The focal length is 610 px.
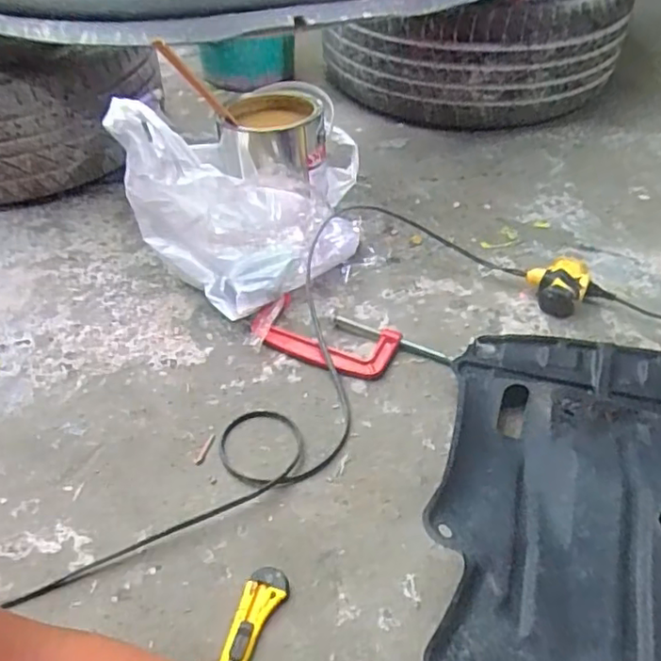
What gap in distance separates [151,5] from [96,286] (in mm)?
435

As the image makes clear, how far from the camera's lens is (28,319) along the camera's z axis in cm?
88.8

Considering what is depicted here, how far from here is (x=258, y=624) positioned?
1.889ft

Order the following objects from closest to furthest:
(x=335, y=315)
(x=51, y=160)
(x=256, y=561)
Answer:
(x=256, y=561) → (x=335, y=315) → (x=51, y=160)

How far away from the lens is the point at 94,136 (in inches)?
42.07

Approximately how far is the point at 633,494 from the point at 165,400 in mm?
549

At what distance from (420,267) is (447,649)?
1.974ft

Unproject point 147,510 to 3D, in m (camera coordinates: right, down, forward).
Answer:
(-0.203, 0.200, 0.671)

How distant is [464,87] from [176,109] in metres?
0.671

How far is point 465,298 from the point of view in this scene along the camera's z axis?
90.8 centimetres

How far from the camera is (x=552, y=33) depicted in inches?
46.08

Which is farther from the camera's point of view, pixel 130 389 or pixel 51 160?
pixel 51 160

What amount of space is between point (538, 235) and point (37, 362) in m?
0.794

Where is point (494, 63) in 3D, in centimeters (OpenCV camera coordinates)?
(31.8, -51.7, 117.4)

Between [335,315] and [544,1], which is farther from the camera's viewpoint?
[544,1]

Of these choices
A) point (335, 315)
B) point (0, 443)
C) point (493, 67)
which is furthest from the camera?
point (493, 67)

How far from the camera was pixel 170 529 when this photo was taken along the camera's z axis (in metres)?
0.642

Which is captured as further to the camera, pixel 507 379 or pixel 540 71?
pixel 540 71

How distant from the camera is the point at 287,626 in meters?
0.576

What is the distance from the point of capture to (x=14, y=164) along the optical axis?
3.383 ft

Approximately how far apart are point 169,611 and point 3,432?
0.328 metres

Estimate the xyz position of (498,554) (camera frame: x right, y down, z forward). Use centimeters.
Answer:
(14.6, 19.4, 52.6)

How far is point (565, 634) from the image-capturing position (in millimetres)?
480
